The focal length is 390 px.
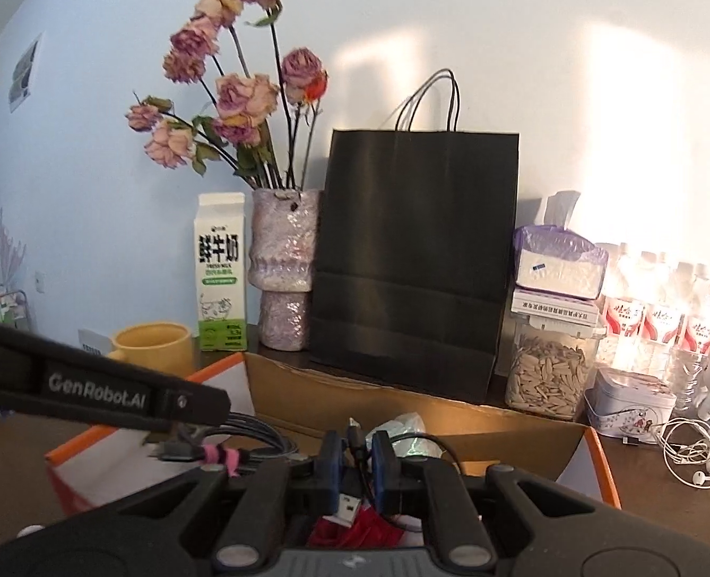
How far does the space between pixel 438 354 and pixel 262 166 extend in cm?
35.6

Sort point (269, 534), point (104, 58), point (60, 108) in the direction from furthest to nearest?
point (60, 108) > point (104, 58) > point (269, 534)

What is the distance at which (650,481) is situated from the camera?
284 mm

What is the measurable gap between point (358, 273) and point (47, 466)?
1.379 ft

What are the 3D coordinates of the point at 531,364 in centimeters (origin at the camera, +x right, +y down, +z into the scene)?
(20.8, 8.5, 42.6)

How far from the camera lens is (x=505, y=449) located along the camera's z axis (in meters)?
0.292

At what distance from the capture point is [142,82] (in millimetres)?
819

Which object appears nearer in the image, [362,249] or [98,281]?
[362,249]

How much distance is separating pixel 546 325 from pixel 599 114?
1.086 feet

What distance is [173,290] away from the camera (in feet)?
2.760

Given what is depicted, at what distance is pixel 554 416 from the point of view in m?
0.422

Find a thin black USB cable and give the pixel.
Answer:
(354, 444)

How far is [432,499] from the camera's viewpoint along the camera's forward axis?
71 millimetres

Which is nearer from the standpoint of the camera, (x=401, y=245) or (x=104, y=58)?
(x=401, y=245)

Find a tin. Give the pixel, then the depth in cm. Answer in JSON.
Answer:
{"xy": [630, 401], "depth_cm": 36.4}

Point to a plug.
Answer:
(348,506)

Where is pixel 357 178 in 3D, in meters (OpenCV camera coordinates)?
(0.003, -0.146, 0.510)

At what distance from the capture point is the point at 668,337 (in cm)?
40.4

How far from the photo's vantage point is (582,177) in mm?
475

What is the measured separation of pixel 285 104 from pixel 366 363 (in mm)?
362
